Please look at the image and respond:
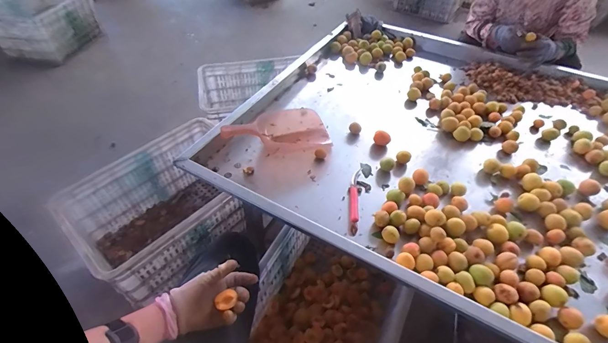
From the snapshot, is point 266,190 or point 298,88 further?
point 298,88

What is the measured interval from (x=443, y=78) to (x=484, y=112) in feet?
0.69

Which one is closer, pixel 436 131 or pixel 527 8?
pixel 436 131

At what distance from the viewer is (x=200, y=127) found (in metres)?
1.16

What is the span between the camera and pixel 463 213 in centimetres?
72.2

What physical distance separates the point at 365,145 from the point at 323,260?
0.42m

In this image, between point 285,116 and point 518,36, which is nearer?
point 285,116

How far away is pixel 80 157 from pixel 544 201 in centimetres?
181.9

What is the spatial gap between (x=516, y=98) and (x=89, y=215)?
58.11 inches

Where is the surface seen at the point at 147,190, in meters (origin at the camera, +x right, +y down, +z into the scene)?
(-0.575, 0.068, 1.141)

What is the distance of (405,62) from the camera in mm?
1248

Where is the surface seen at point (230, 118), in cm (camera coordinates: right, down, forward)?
(-20.6, -14.7, 86.9)

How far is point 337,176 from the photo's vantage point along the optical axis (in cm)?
80.1

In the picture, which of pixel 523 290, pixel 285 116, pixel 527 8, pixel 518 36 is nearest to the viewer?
pixel 523 290

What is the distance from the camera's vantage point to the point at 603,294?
61.7 centimetres

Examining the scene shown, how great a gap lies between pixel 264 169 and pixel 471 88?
30.51 inches

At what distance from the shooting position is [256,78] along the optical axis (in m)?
1.53

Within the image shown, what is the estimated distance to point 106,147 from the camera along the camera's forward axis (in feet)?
4.94

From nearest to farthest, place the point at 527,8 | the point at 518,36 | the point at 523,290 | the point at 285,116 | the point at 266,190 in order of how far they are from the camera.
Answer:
the point at 523,290
the point at 266,190
the point at 285,116
the point at 518,36
the point at 527,8

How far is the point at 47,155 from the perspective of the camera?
5.052ft

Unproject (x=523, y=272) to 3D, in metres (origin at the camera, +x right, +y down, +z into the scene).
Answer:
(0.447, 0.205, 0.632)

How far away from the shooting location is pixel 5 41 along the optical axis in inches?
80.03

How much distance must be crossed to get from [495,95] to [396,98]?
345 millimetres
